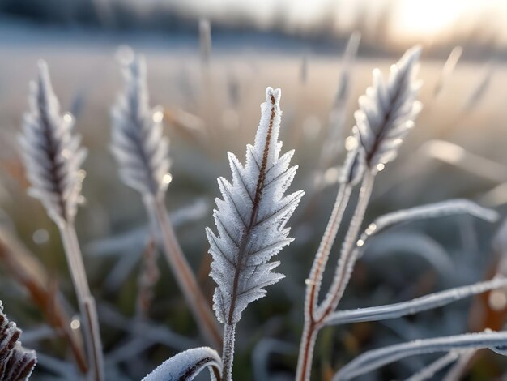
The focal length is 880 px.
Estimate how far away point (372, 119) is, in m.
0.221
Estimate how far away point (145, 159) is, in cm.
25.6
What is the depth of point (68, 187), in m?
0.247
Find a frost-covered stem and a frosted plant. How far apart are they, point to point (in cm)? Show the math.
Frost-covered stem: pixel (184, 273), depth ≈ 29.3 cm
Frosted plant: pixel (155, 181), depth ≈ 26.1 cm
Difference across the image ≈ 3.1 cm
Depth difference = 29.3 - 26.1 = 3.2 cm
Straight-line distance = √(difference across the image² + depth difference²) = √(3.1² + 3.2²) = 4.5 cm
